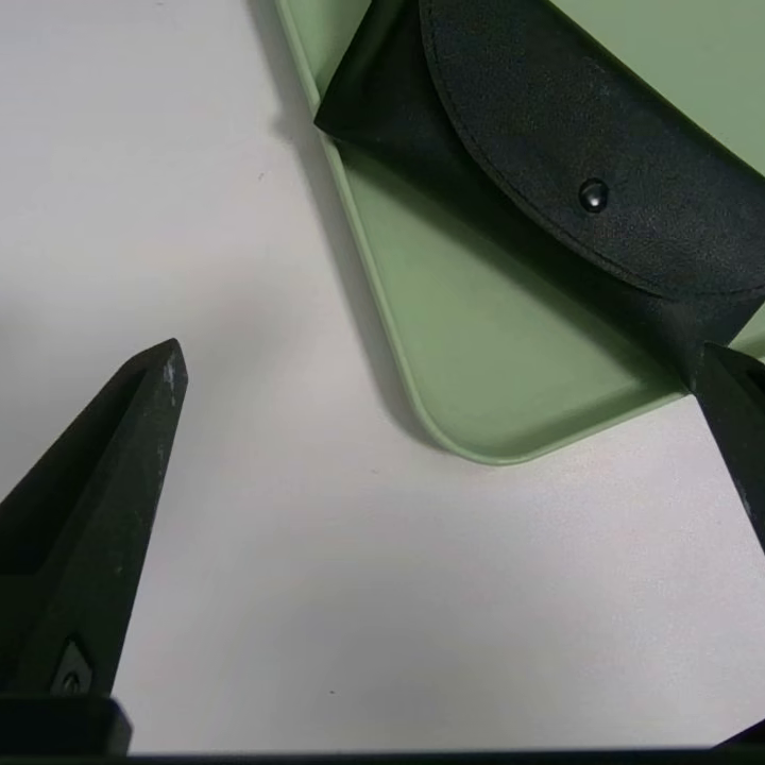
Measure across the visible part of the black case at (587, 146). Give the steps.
Actual size ≈ 6.4 cm
Endpoints: (514, 253), (636, 76)
Size in the image = √((636 - 514)² + (253 - 76)²) = 215 px
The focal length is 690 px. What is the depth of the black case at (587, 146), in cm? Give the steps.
Depth = focal length × actual size / size in the image = 690 × 6.4 / 215 = 20.5 cm
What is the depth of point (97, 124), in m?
0.215
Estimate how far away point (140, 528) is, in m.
0.097
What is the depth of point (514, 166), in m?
0.201
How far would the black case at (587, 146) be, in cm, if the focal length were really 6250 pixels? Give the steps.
Depth = focal length × actual size / size in the image = 6250 × 6.4 / 215 = 186.0 cm
